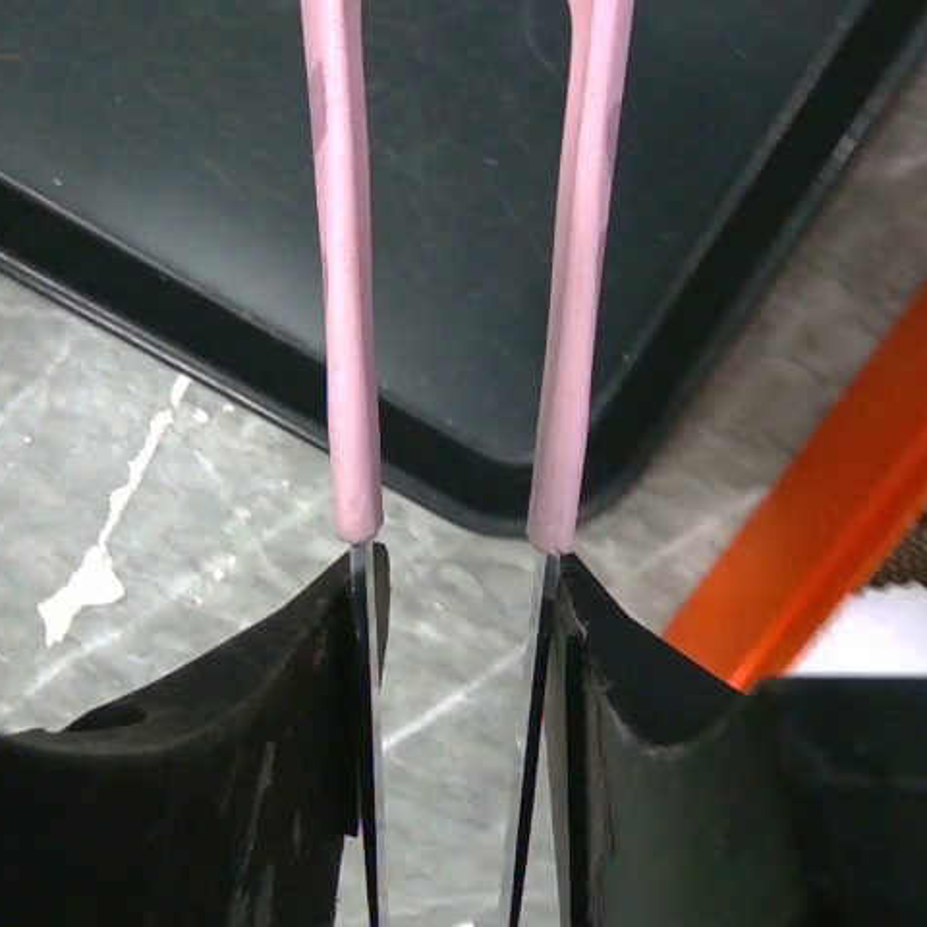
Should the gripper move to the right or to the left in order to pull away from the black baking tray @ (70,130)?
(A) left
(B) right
(B)

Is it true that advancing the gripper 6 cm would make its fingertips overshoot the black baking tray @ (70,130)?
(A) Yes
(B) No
(B)

